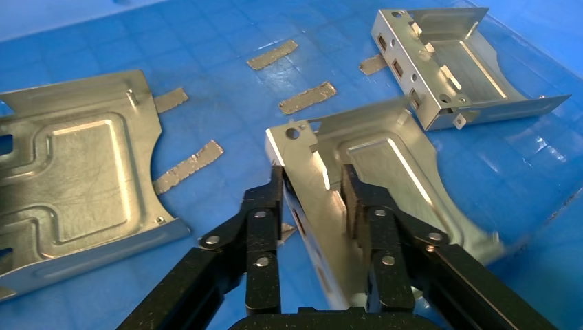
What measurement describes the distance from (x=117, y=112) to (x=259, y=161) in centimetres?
10.4

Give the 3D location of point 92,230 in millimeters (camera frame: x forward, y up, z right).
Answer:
(162, -34, -109)

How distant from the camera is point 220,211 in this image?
0.581 ft

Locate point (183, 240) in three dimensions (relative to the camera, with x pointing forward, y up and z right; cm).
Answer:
(16.9, -4.1, -6.1)

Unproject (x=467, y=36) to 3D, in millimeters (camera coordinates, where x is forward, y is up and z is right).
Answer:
(272, 121, 161)

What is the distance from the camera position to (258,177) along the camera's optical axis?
7.52 inches

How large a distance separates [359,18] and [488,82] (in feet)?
0.409

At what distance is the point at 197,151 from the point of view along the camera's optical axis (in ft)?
0.638

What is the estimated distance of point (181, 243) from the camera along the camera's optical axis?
168 mm

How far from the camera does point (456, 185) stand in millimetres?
201

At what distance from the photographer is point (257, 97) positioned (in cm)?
21.9

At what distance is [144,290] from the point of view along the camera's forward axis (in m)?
0.154

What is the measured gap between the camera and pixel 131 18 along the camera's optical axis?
247 mm

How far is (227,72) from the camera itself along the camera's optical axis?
0.740 feet
